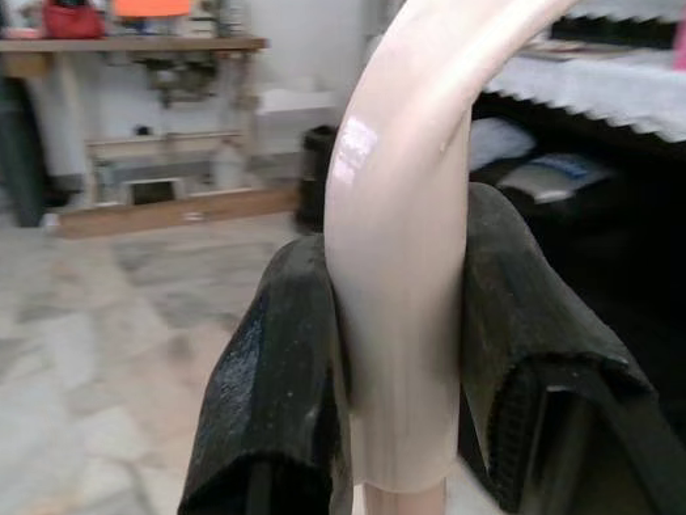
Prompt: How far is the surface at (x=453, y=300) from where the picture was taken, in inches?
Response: Its depth is about 2.9 in.

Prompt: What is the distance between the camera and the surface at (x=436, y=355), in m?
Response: Around 0.079 m.

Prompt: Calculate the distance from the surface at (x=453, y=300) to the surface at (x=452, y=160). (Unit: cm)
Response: approx 2.0 cm

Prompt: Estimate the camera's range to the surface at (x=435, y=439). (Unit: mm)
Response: Roughly 93 mm from the viewpoint.

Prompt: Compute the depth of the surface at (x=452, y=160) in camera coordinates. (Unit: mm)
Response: Roughly 67 mm from the viewpoint.

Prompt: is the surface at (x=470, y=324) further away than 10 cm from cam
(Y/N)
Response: N

